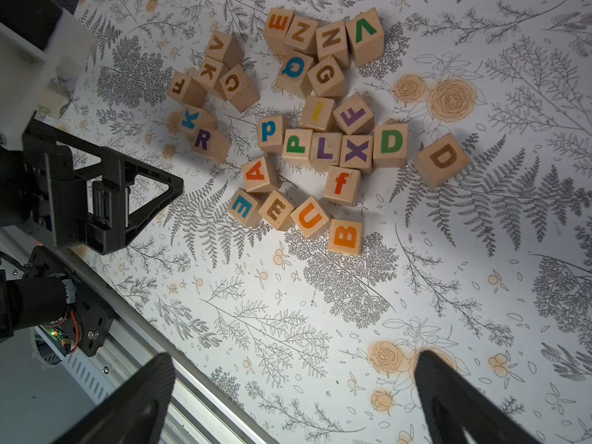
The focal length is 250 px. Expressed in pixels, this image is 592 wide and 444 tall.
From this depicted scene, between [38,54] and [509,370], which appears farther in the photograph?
[509,370]

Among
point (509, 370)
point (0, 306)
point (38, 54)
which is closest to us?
point (38, 54)

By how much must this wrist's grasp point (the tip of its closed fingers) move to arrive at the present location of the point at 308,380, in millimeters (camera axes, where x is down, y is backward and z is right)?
(104, -164, 14)

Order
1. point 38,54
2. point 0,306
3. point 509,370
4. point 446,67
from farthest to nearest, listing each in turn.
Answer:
1. point 0,306
2. point 446,67
3. point 509,370
4. point 38,54

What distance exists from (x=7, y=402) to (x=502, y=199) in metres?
0.711

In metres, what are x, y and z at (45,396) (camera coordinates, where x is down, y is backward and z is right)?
(0.243, -0.362, -0.375)

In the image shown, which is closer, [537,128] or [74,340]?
[537,128]

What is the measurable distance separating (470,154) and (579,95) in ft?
0.295

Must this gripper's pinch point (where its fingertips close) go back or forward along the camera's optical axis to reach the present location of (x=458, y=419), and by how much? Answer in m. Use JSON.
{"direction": "back", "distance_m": 0.019}

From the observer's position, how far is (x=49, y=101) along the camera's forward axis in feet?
1.276

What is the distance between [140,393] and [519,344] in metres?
0.276

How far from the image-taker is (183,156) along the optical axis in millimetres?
331

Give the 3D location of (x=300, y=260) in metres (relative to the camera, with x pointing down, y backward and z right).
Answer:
(0.039, -0.273, 0.005)

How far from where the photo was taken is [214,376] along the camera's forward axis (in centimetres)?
29.0

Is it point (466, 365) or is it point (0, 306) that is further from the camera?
point (0, 306)

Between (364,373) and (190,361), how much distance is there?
208 millimetres

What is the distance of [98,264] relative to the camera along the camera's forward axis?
1.176ft

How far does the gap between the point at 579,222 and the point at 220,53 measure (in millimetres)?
378

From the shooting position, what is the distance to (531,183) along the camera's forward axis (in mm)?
218

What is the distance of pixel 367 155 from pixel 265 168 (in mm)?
103

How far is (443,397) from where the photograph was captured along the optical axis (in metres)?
0.082

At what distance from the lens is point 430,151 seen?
0.217 meters

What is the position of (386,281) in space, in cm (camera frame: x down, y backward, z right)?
(5.5, -24.5, 8.9)

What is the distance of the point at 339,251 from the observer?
232mm

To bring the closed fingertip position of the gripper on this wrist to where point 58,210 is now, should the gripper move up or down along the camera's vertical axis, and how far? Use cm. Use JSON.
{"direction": "up", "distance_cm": 5.8}

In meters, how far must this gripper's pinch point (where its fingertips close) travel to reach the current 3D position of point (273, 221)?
0.170

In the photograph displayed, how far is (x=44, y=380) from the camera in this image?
366 mm
